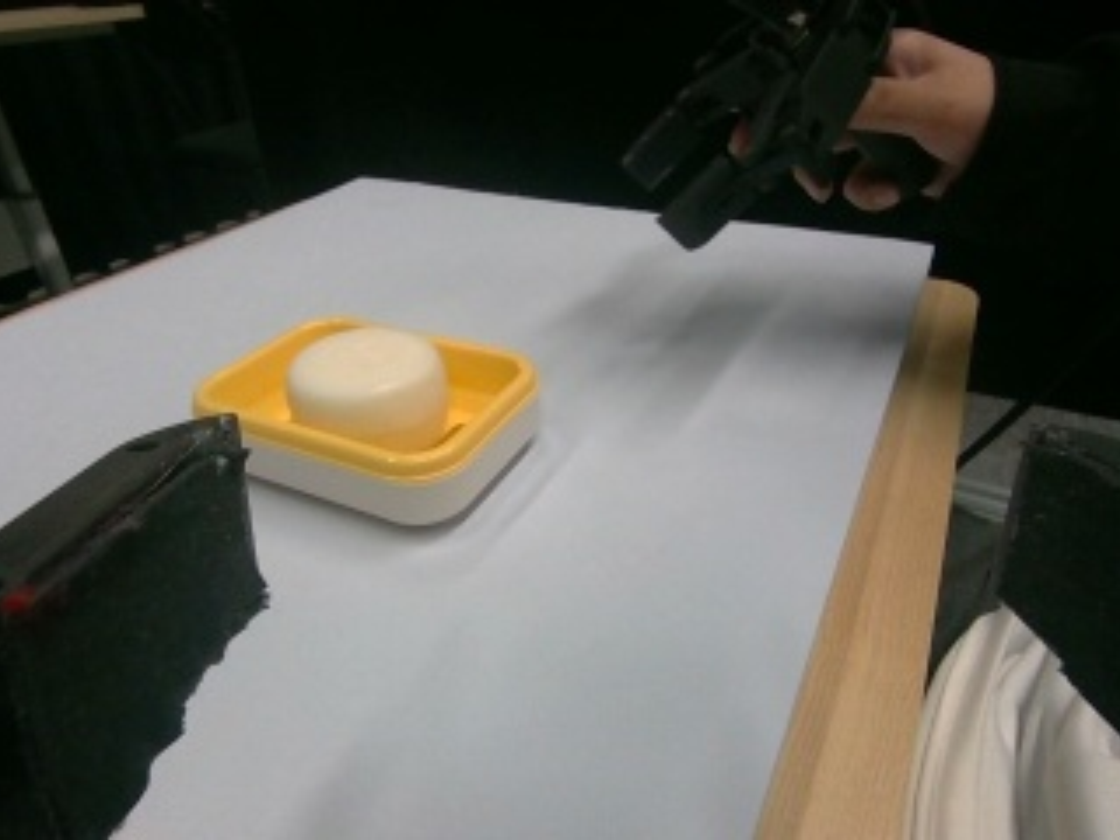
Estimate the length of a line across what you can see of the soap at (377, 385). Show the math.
Real size ≈ 6.5 cm
Opposite edges: (288, 367), (449, 400)
Apparent size = sqrt((449 - 288)^2 + (400 - 367)^2) = 164 px
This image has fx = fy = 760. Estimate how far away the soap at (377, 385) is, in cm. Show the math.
Depth = focal length * real size / apparent size = 760 * 6.5 / 164 = 30.1 cm
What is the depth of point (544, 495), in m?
0.303
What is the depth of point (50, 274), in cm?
141.4
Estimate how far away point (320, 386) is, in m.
0.290
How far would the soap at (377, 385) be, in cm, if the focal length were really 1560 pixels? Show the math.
Depth = focal length * real size / apparent size = 1560 * 6.5 / 164 = 61.8 cm
